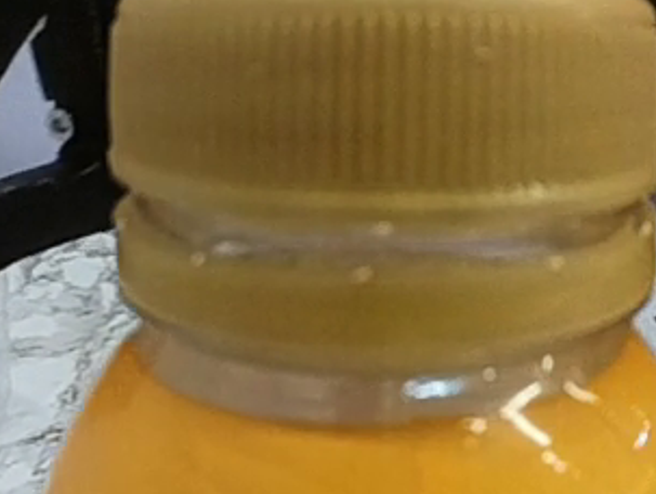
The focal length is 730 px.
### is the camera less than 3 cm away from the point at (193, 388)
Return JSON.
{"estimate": false}

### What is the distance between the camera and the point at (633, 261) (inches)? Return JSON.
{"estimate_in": 2.4}

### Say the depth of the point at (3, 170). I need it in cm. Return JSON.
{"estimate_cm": 81.4}

